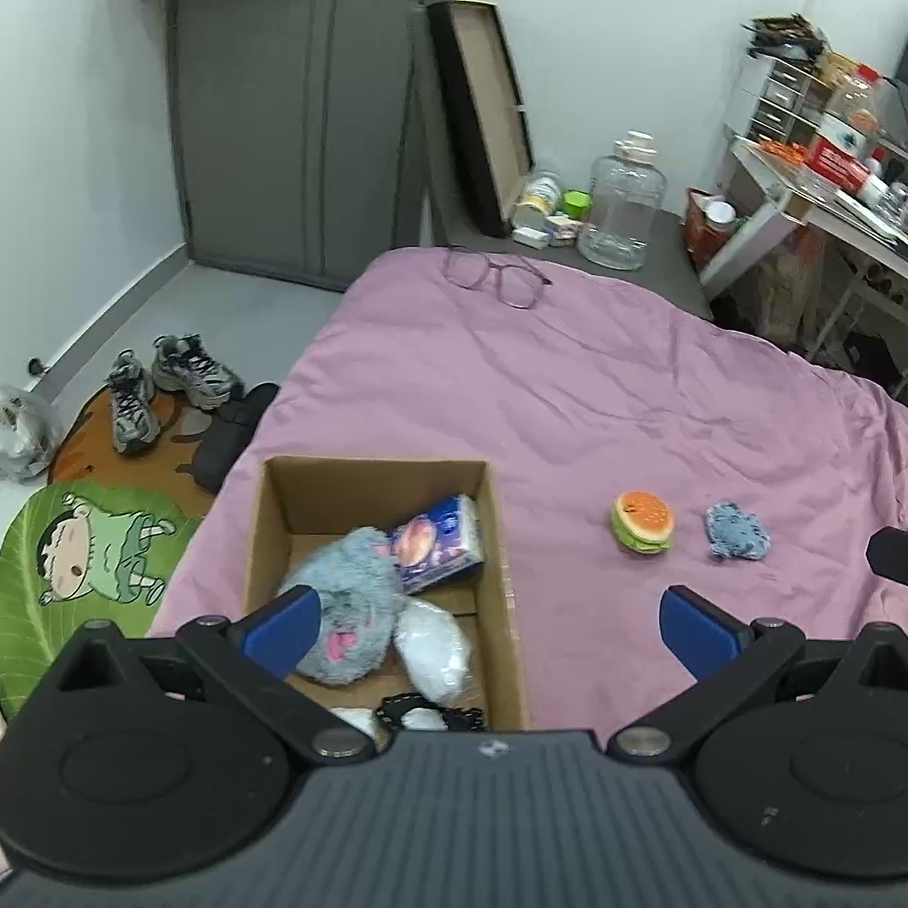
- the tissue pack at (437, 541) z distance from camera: 0.353 metres
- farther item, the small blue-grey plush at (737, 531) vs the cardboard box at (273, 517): the small blue-grey plush
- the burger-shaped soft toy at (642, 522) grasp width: 0.055 metres
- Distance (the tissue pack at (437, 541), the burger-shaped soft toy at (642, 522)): 0.175 metres
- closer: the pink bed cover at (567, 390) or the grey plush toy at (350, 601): the grey plush toy
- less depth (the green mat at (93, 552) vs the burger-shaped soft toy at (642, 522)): the burger-shaped soft toy
